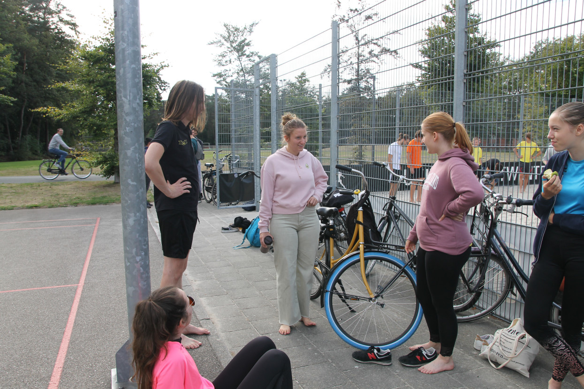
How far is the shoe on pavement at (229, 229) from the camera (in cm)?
767.6
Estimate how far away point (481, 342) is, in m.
3.12
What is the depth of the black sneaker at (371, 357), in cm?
298.2
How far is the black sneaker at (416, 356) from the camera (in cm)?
294.9
